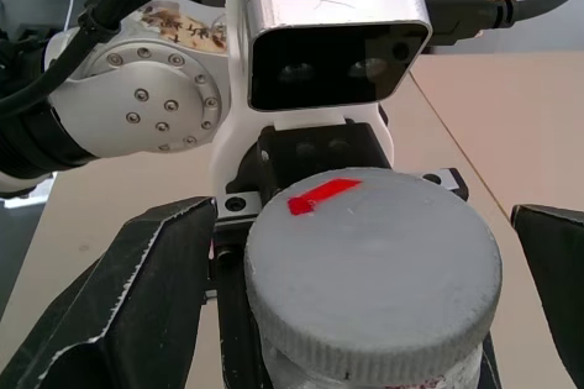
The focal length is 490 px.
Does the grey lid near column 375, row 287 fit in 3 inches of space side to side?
Yes.
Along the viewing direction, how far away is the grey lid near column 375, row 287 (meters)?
0.083 meters.
